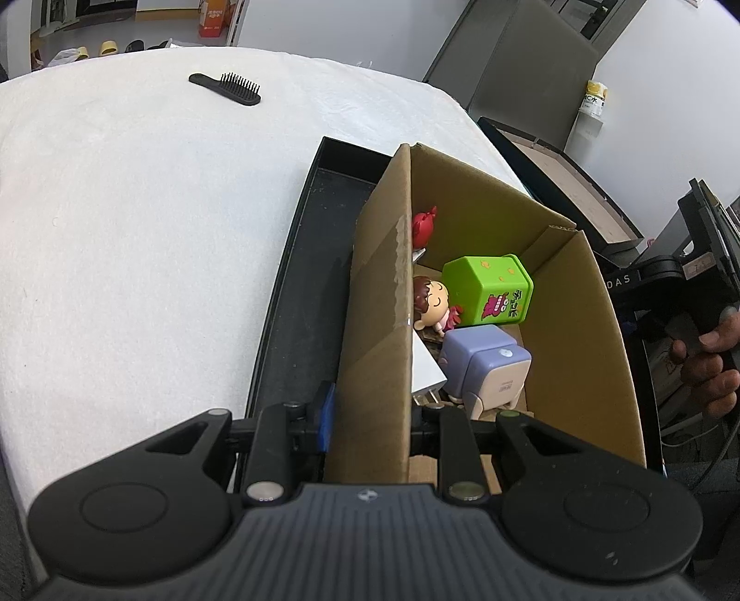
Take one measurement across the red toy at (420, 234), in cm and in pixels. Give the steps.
True size ≈ 2.6 cm
Edges: (418, 250), (425, 212)
Apparent size = √((425 - 418)² + (250 - 212)²) = 39 px
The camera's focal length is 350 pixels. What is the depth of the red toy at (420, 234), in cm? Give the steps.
Depth = focal length × true size / apparent size = 350 × 2.6 / 39 = 23.3 cm
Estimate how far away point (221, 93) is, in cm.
34.8
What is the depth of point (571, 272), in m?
0.229
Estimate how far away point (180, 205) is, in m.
0.239
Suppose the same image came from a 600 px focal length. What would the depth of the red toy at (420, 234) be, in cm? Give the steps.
Depth = focal length × true size / apparent size = 600 × 2.6 / 39 = 40.0 cm
